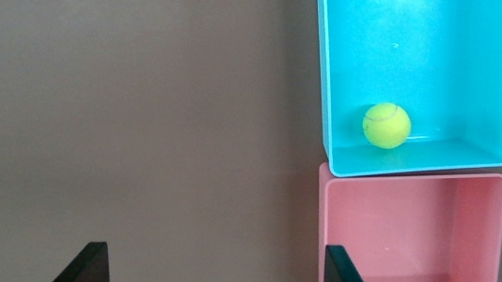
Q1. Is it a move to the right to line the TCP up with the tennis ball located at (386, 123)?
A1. yes

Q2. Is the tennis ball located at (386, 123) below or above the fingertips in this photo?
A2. Above.

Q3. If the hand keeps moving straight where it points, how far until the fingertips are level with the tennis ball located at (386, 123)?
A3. 37.4 centimeters.

